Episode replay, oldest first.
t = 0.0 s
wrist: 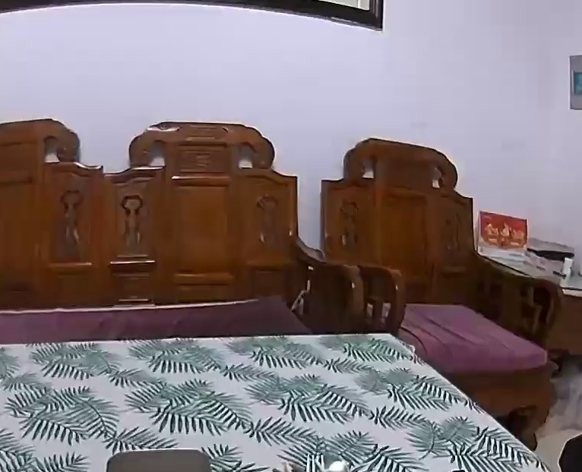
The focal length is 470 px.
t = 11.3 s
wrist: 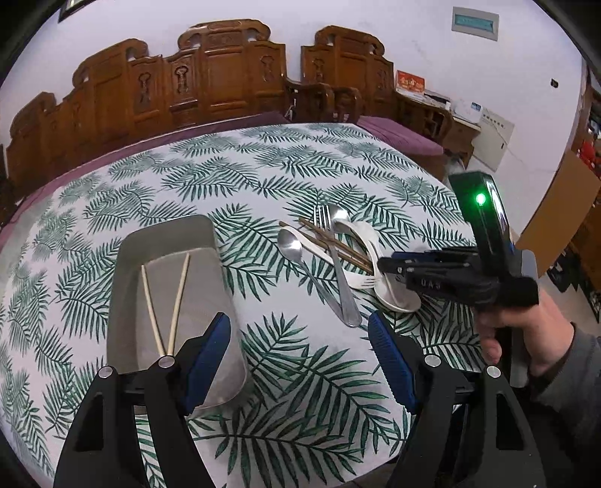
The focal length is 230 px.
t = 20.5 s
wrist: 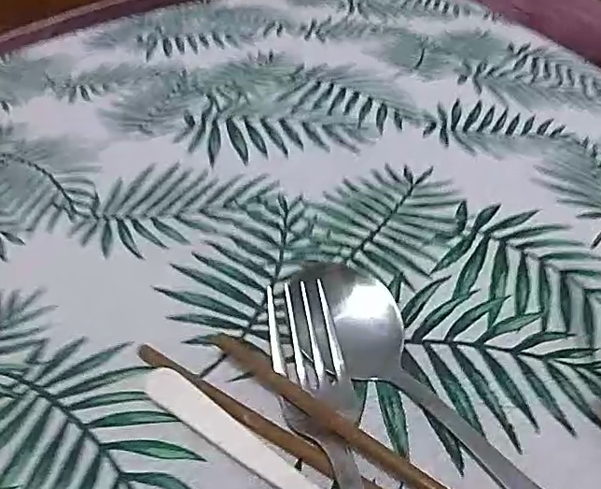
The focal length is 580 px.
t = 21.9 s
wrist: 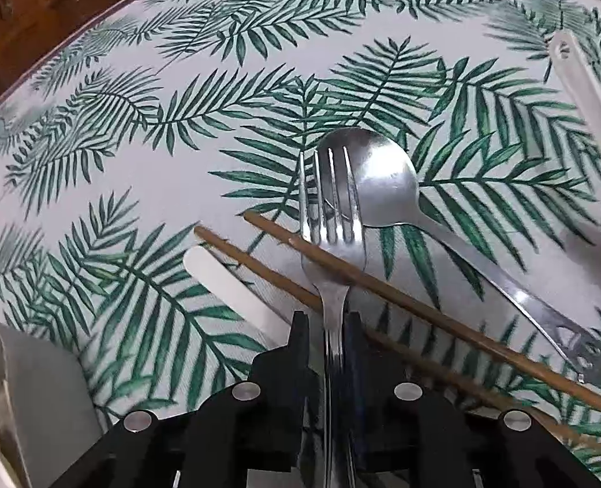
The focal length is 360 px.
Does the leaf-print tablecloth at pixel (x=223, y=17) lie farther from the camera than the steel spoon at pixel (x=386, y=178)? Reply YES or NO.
YES
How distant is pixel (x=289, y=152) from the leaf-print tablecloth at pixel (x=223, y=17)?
Roughly 0.2 m
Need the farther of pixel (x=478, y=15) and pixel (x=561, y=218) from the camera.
Pixel (x=478, y=15)
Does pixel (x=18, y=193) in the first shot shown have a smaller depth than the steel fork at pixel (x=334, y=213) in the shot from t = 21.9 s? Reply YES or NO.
NO
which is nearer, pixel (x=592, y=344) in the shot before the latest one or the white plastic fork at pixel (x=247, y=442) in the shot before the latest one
The white plastic fork at pixel (x=247, y=442) in the shot before the latest one
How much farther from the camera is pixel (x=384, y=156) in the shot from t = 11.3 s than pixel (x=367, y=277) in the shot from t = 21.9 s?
0.4 m
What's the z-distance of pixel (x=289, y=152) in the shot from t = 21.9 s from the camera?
Roughly 0.2 m
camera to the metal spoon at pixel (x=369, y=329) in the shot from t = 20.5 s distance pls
Roughly 0.2 m
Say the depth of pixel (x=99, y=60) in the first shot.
Roughly 1.5 m
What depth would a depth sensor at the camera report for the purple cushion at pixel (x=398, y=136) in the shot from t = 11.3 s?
Roughly 1.0 m
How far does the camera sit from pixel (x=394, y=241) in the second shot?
Roughly 0.3 m
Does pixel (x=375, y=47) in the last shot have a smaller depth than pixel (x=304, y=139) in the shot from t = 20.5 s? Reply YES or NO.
YES
